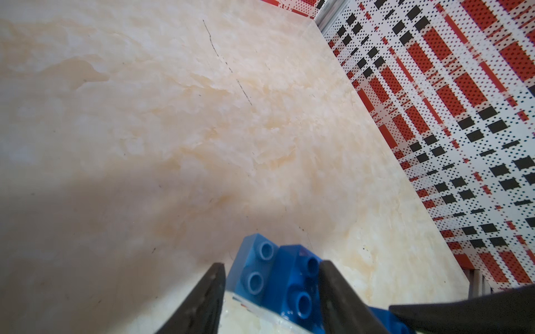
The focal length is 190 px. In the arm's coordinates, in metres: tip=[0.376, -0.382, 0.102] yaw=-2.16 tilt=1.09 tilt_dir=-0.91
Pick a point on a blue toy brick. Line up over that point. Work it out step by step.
Blue toy brick: at (249, 272)
Going straight down, the gripper lands at: (258, 272)
Offset right in the image ≈ -0.004 m
Offset up in the image ≈ 0.001 m
Image right, in the arm's axes = (cos(yaw), sin(yaw)) = (cos(-2.16), sin(-2.16)) = (-0.556, -0.831)
Image up, in the arm's axes = (-sin(yaw), cos(yaw)) = (0.831, -0.556)
Move = offset right × image right + offset up × image up = -0.004 × (-0.556, -0.831) + 0.001 × (0.831, -0.556) = (0.003, 0.003) m
Goal = tip + move = (0.376, -0.382) + (0.003, 0.003) = (0.379, -0.379) m
Length of the move = √(0.003² + 0.003²) = 0.004 m
Already lined up (within 0.02 m)? 0.004 < 0.02, so yes
